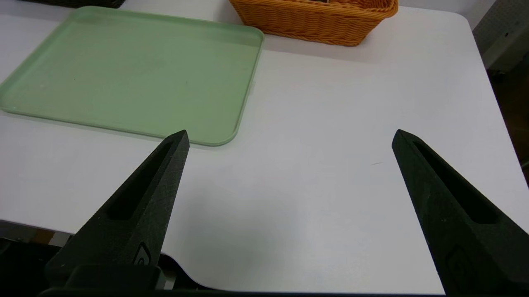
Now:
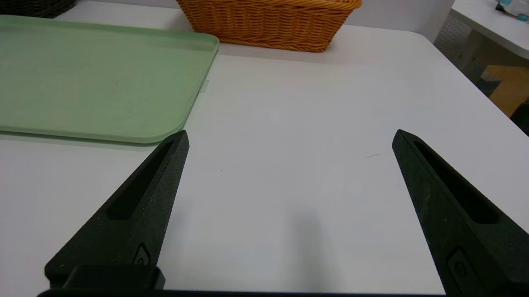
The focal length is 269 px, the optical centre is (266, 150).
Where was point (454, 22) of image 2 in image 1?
out of view
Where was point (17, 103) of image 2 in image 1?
[123, 104]
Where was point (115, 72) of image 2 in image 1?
[183, 72]
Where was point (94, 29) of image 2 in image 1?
[159, 19]
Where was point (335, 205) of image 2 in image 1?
[339, 201]
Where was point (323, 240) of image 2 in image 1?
[326, 225]
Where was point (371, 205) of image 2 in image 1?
[363, 204]
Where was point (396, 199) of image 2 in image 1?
[383, 200]
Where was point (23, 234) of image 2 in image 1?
hidden
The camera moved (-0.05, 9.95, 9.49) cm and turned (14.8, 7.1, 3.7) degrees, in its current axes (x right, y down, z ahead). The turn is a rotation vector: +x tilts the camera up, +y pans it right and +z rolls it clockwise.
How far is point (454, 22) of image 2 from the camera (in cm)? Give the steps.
In image 1: out of view, so can't triangulate
Depth ≈ 83.4 cm
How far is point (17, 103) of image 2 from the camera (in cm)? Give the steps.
In image 1: (123, 104)
Lens distortion: small
With the camera's turn undone = (123, 104) rotated by (-14.8, -7.1, -3.7) degrees = (77, 184)
Parallax in y = 184 - 103 = 81 px
Pixels from centre = 184 - 150 = 34 px
Depth = (focal length * move down - pixels from centre * move ahead) / parallax = (269 * 9.95 - 34 * 9.49) / 81 = (2676.55 - 322.66) / 81 = 2353.89 / 81 = 29.1 cm
